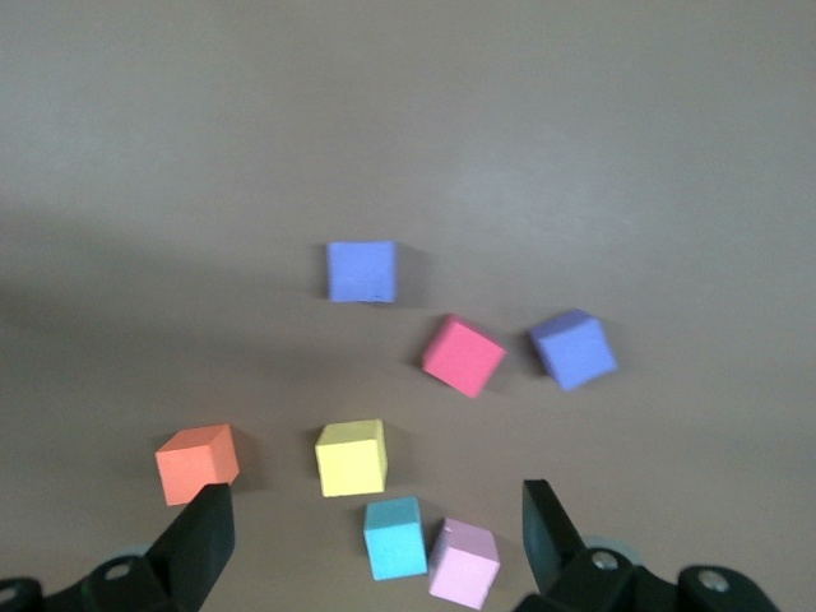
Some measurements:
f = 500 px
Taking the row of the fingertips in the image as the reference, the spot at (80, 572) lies below it.
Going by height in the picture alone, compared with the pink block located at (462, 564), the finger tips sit higher.
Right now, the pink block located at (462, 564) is 43.8 centimetres from the gripper tips.
